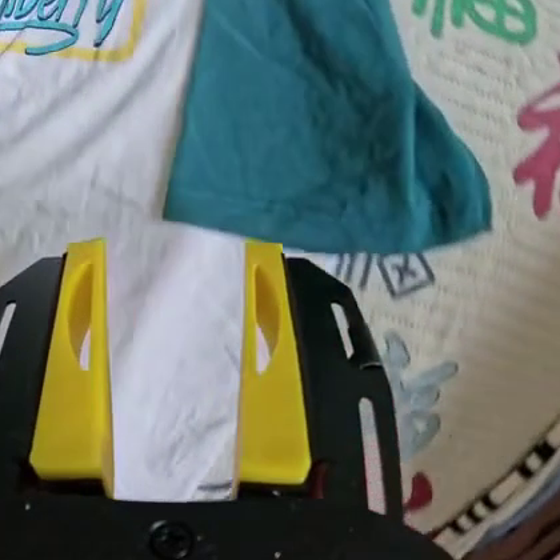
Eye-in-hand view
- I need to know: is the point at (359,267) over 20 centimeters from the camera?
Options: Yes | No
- Yes
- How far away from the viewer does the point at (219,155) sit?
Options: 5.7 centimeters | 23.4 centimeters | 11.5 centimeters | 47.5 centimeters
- 23.4 centimeters
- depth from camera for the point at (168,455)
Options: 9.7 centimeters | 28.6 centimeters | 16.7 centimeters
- 28.6 centimeters
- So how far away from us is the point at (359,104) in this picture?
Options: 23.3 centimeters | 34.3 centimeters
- 23.3 centimeters
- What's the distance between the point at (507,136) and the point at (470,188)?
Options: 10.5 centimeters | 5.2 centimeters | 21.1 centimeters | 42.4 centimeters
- 5.2 centimeters
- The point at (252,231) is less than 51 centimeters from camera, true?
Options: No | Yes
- Yes
